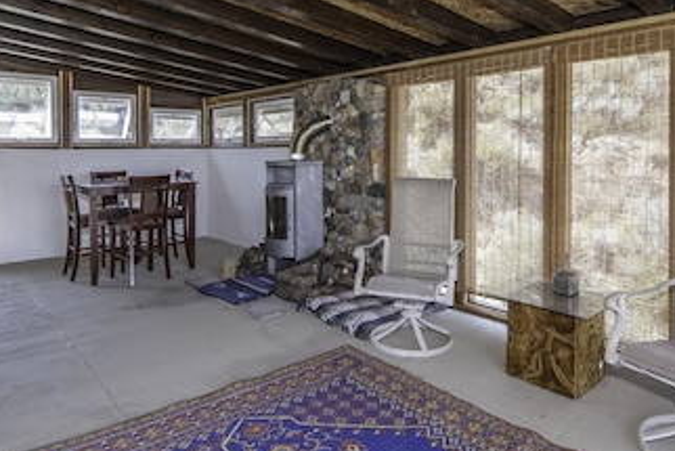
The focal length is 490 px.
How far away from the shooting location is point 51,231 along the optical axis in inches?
252

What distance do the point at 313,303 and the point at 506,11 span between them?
2.75 meters

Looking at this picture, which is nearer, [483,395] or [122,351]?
[483,395]

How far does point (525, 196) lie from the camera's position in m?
3.78

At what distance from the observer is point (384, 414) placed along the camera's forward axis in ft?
8.74

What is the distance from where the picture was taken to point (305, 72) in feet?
18.4

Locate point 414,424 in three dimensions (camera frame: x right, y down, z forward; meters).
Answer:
(0.38, 0.95, 2.57)

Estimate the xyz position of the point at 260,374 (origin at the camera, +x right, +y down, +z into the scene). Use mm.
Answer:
(-456, 868, 3143)

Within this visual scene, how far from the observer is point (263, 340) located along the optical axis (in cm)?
368

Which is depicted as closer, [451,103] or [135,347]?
[135,347]

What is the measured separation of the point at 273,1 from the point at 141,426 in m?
2.61

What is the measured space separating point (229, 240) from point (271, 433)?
16.8 ft

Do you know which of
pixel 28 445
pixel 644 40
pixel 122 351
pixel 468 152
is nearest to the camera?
pixel 28 445

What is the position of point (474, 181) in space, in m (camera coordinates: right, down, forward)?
(1.19, -0.41, 4.14)

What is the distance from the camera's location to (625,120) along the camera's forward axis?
3.14 metres

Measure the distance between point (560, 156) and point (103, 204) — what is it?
4888 millimetres

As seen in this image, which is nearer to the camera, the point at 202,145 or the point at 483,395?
the point at 483,395

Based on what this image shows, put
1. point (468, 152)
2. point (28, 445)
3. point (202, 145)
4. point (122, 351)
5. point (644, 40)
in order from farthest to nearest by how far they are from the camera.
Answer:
point (202, 145)
point (468, 152)
point (122, 351)
point (644, 40)
point (28, 445)

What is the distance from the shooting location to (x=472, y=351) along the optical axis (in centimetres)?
347

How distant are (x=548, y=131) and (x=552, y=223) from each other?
684 millimetres

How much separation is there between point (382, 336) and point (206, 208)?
491cm

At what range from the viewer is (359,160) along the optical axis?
4.83m

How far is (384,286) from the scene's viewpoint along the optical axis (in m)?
3.48
